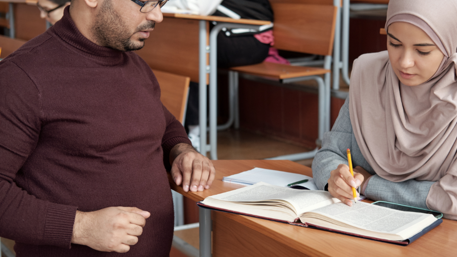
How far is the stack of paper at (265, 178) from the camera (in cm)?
137.2
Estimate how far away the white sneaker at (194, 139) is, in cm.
283.0
